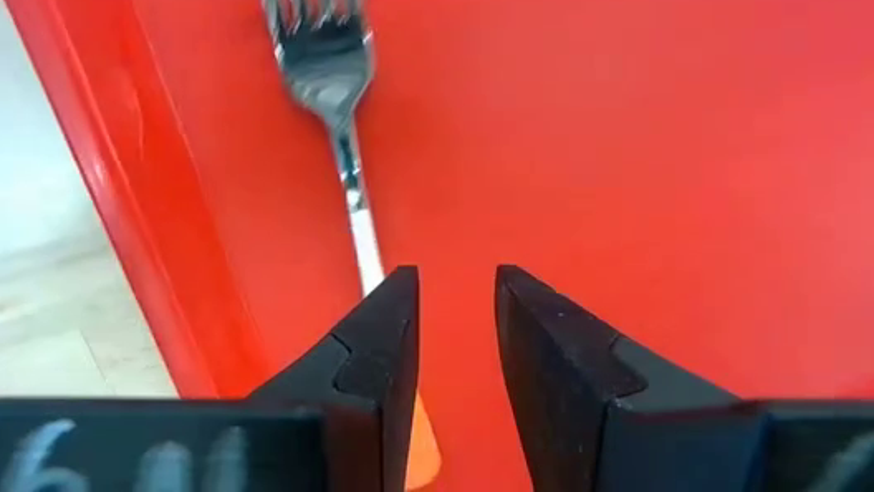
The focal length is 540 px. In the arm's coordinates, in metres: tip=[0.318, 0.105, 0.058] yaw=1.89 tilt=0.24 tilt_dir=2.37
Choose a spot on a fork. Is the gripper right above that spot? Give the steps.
Fork: at (313, 10)
Where the gripper would land: (403, 210)
Gap right in the picture ≈ -0.025 m
Gap up in the picture ≈ 0.060 m
Picture right, in the arm's axes = (cos(yaw), sin(yaw)) = (cos(1.89), sin(1.89)) = (-0.314, 0.949)
Picture up, in the arm's axes = (-sin(yaw), cos(yaw)) = (-0.949, -0.314)
Move = gap right × picture right + gap up × picture up = -0.025 × (-0.314, 0.949) + 0.060 × (-0.949, -0.314) = (-0.049, -0.043) m
New position = tip + move = (0.318, 0.105) + (-0.049, -0.043) = (0.269, 0.062) m
Distance to move = √((-0.049)² + (-0.043)²) = 0.065 m
Lined up (within 0.02 m)? 0.065 ≥ 0.02, so no
